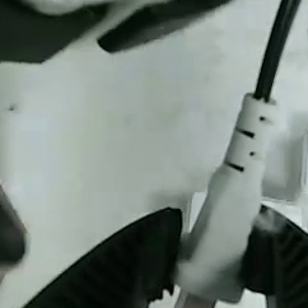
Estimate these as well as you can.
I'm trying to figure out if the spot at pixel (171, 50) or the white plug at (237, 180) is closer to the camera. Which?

white plug at (237, 180)

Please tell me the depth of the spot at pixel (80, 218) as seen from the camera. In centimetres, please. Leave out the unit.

26.3

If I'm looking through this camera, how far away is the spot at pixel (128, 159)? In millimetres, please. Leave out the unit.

269

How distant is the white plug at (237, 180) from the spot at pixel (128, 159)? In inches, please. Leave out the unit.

5.9

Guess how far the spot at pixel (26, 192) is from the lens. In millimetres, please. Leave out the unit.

270

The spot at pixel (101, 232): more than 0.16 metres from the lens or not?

yes

